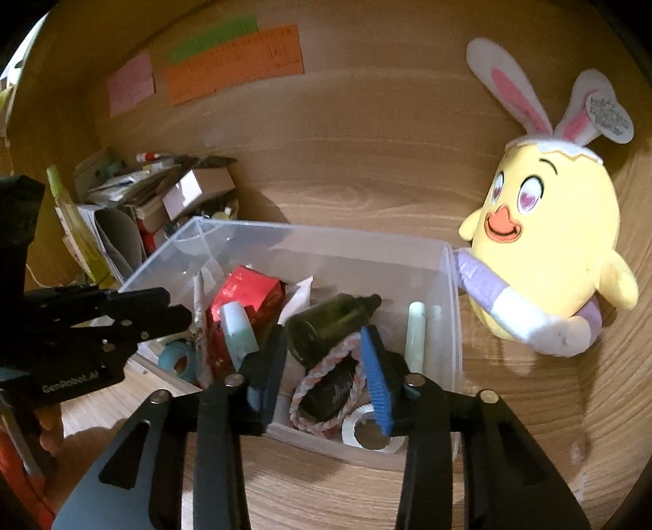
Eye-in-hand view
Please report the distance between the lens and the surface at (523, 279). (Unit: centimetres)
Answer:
13
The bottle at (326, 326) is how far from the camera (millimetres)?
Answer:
169
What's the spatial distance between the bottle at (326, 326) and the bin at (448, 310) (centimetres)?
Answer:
8
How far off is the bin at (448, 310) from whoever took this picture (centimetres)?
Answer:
14
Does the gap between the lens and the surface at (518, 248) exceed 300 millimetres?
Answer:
no
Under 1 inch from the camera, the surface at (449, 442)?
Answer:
no
